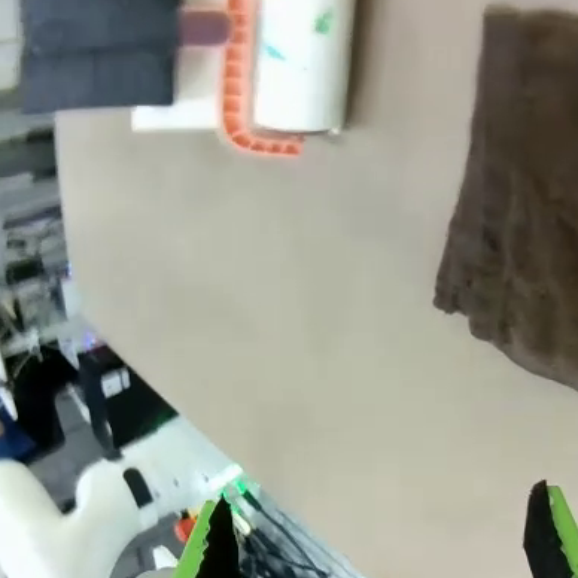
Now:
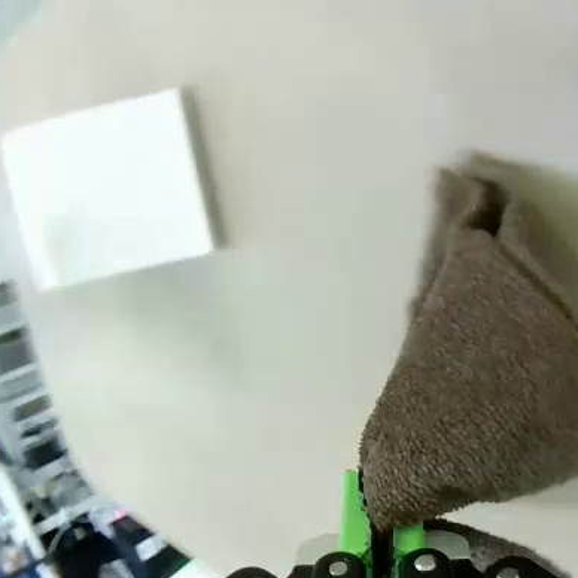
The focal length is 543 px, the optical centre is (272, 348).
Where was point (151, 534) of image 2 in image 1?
[119, 367]
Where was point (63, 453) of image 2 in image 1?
[44, 272]
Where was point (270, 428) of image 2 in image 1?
[338, 329]
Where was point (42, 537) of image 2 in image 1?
[8, 358]
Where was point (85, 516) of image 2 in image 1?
[55, 342]
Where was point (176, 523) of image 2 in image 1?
[183, 387]
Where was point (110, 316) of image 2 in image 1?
[172, 162]
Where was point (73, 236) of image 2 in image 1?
[186, 76]
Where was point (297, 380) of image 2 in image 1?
[390, 293]
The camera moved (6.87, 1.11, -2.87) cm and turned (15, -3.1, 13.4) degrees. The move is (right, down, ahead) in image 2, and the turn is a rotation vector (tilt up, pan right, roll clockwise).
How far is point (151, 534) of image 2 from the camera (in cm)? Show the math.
Match in image 1: (119, 367)
Lens distortion: too large to triangulate
Estimated depth ≈ 202.2 cm
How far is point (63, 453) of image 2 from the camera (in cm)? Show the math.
Match in image 1: (44, 272)
Lens distortion: too large to triangulate
Estimated depth ≈ 199.6 cm
